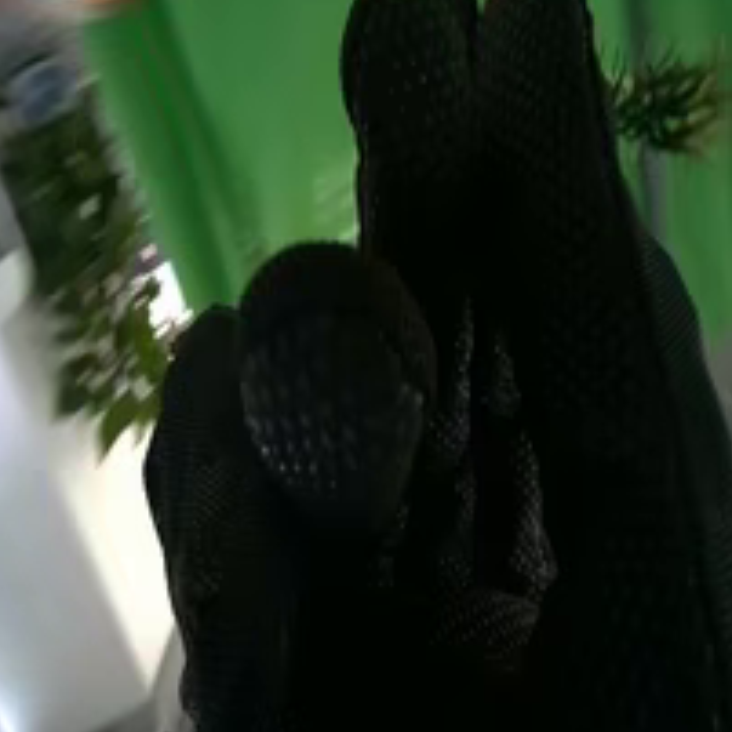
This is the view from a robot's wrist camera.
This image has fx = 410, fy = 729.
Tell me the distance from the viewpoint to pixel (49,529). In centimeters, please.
Pixel (49,529) sits about 252.2 cm away.
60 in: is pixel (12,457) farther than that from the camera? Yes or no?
yes
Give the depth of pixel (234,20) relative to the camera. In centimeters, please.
It's roughly 125.2 cm from the lens.
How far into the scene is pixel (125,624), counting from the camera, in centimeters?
It's roughly 269.9 cm from the lens.
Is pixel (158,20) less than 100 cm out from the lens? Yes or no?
no
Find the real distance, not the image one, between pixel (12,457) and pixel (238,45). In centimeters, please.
Roughly 220.1 cm.
